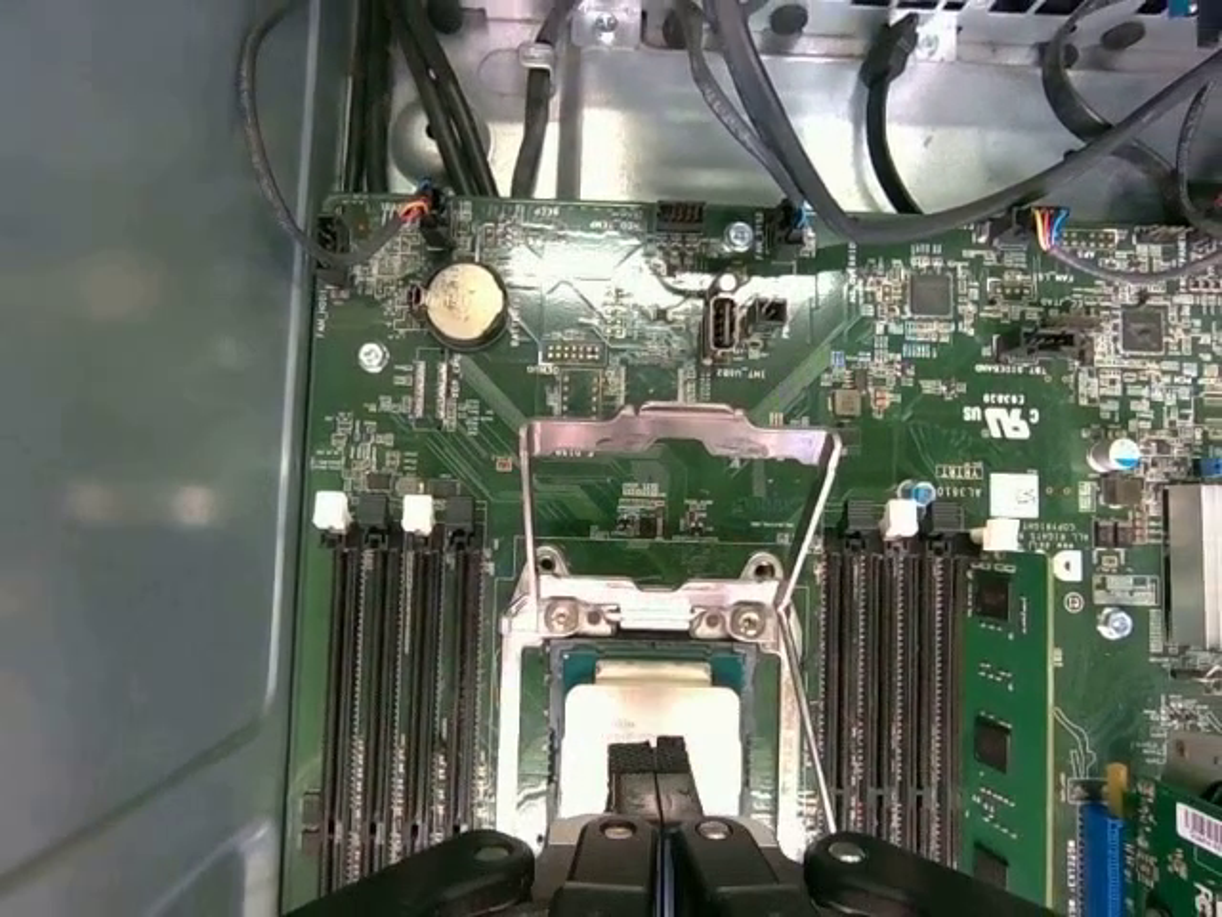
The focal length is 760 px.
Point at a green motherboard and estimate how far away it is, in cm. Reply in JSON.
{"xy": [990, 654], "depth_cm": 17.8}
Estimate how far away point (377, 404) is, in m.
0.195
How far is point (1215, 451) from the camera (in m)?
0.200
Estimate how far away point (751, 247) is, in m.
0.201
